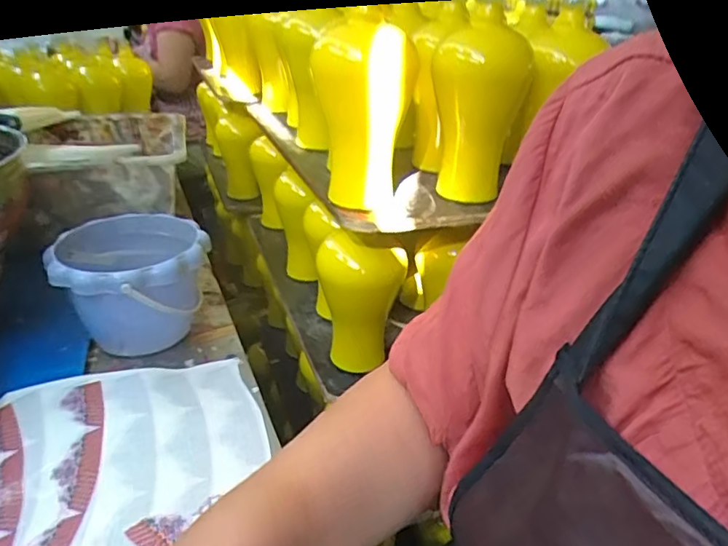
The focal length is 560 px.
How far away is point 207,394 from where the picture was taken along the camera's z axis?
54.7cm

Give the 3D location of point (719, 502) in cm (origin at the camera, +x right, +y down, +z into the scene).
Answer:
(11.9, 7.7, 18.9)

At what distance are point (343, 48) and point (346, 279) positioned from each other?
0.815 feet

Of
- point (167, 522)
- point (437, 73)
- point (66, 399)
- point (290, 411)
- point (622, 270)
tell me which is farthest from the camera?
point (290, 411)

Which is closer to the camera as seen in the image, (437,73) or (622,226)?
(622,226)

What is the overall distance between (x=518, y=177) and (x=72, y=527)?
0.398 metres

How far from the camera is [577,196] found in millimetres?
229

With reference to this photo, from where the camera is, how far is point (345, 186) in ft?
2.073

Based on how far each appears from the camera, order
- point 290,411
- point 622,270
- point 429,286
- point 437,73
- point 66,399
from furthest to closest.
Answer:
point 290,411
point 429,286
point 437,73
point 66,399
point 622,270

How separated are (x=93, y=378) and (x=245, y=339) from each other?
80.6cm

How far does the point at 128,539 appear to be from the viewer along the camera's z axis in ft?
1.318

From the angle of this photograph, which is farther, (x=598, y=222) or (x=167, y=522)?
(x=167, y=522)

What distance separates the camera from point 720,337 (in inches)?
7.58

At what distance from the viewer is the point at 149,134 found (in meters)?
1.166

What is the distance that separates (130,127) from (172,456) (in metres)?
0.824

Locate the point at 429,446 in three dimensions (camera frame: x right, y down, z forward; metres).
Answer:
(0.040, 0.106, 0.344)

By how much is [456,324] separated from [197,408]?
31.5cm

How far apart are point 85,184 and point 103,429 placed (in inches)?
16.02

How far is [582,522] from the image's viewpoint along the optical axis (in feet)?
0.662

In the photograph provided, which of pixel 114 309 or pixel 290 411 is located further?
pixel 290 411

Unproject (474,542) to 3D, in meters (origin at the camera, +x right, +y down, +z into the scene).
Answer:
(0.051, 0.126, 0.263)

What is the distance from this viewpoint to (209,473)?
1.508ft

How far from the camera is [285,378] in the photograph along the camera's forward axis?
1172 millimetres
